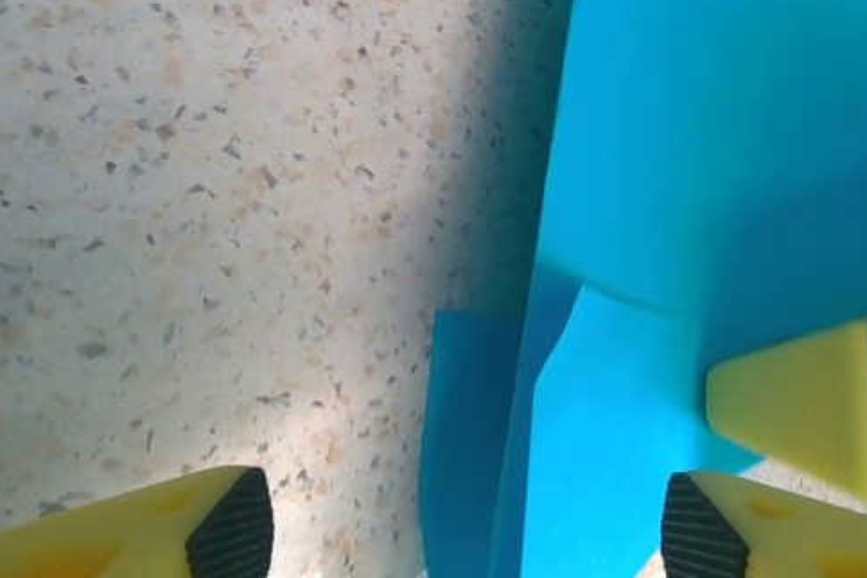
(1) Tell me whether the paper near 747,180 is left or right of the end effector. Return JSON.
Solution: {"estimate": "right"}
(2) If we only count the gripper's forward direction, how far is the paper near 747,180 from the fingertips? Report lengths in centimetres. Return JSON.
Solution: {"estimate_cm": 9.0}
